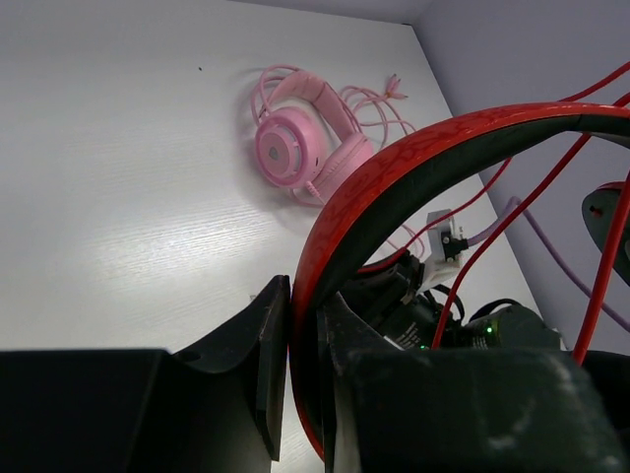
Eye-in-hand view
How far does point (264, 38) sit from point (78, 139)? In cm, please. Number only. 34.1
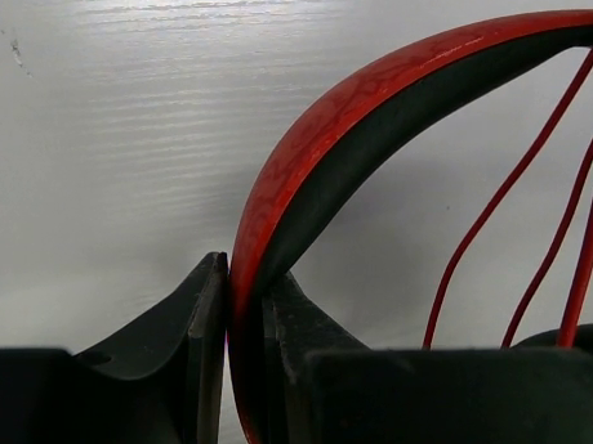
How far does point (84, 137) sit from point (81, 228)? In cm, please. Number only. 3.7
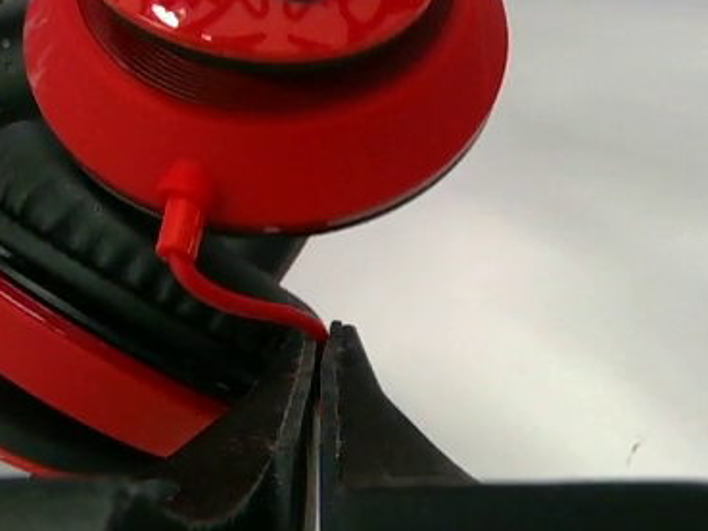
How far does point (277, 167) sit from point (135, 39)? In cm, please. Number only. 3.2
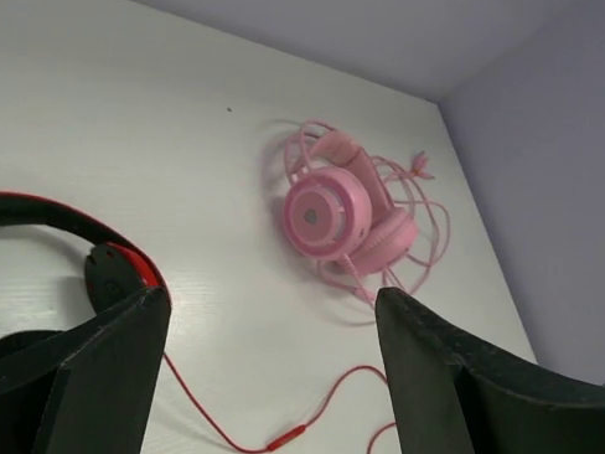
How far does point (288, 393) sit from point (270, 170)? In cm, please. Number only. 26.6
